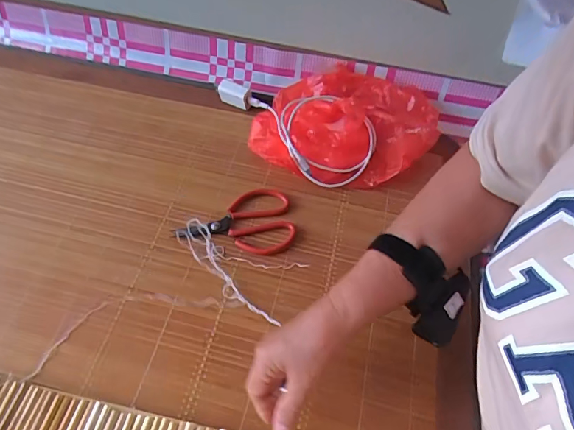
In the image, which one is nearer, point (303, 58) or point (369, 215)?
point (369, 215)

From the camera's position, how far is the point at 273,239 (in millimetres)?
530

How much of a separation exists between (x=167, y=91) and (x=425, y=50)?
407 mm

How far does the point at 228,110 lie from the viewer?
65.2 centimetres

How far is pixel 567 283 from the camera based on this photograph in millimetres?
222

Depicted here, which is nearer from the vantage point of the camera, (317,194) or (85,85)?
(317,194)

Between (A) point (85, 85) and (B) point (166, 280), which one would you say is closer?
(B) point (166, 280)

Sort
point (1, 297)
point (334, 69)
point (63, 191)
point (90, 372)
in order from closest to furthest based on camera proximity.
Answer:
1. point (90, 372)
2. point (1, 297)
3. point (63, 191)
4. point (334, 69)

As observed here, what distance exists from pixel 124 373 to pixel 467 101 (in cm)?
58.7

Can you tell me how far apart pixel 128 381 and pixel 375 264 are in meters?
0.288

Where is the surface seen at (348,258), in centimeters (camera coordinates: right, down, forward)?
(7.7, 5.5, 51.9)

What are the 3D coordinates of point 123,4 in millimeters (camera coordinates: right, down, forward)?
(-287, -369, 720)

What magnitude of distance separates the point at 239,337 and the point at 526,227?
0.316 meters

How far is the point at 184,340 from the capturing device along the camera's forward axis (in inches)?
17.99

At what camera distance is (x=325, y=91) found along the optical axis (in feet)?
1.999

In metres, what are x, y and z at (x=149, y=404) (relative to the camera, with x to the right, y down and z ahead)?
(-0.141, 0.195, 0.421)

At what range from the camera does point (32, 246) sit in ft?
1.695

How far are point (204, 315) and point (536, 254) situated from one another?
1.136ft

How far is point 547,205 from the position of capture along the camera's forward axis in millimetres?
241

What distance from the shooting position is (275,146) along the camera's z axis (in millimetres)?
593

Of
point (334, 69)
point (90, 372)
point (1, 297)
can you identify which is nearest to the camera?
point (90, 372)

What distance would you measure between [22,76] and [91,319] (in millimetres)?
464

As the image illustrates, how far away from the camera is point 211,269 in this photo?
0.500m
